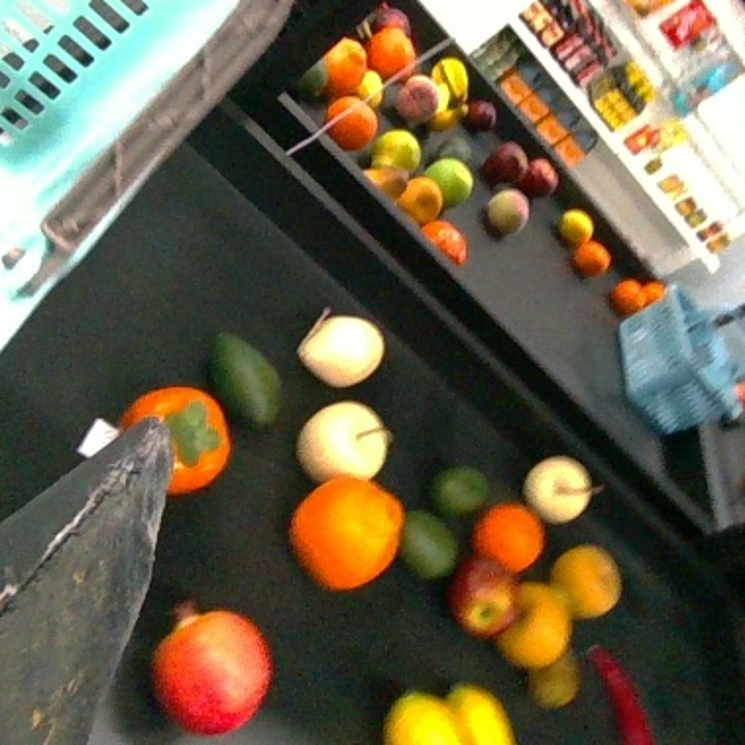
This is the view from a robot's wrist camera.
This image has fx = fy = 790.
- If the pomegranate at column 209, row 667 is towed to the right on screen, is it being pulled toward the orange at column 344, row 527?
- yes
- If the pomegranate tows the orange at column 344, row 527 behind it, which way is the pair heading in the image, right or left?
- left
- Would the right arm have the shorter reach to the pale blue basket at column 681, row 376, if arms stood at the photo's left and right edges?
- yes
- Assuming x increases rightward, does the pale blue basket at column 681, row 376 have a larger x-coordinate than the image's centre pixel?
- yes
